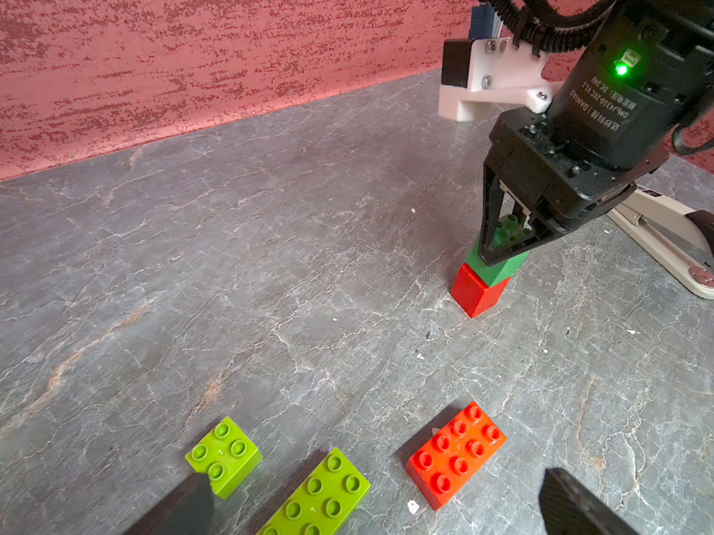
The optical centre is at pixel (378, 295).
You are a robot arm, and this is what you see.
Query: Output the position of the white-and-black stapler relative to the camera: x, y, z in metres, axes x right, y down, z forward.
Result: (0.344, -0.057, 0.384)
